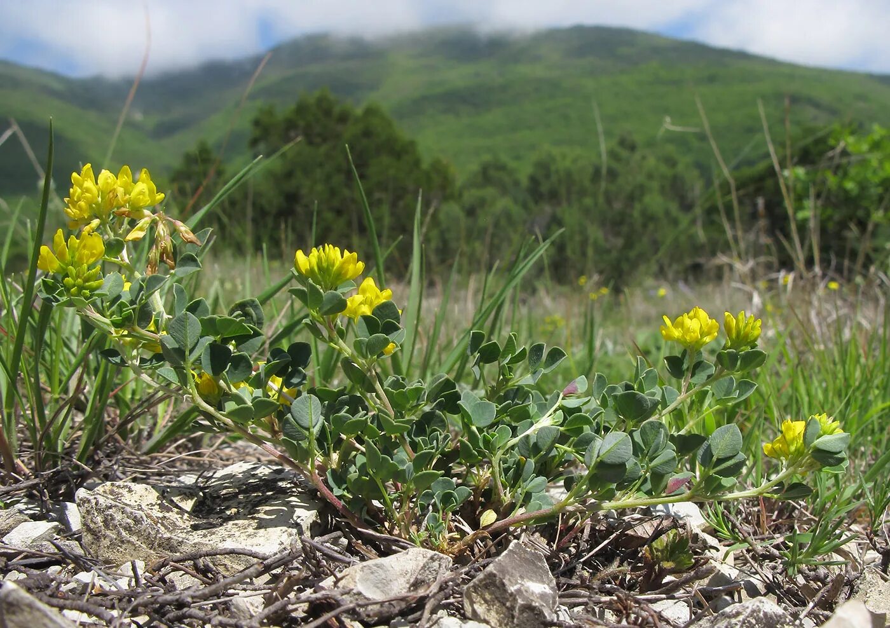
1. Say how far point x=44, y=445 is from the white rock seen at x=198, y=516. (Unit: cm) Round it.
approx. 8 centimetres
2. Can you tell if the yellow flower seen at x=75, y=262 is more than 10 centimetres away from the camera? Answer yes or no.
yes
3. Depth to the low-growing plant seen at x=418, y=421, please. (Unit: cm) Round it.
approx. 33 centimetres
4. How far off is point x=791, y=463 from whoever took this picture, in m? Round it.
approx. 0.32 metres
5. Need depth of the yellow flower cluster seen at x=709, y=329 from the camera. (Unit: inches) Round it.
approx. 13 inches
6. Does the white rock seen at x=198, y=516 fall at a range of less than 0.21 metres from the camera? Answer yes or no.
no
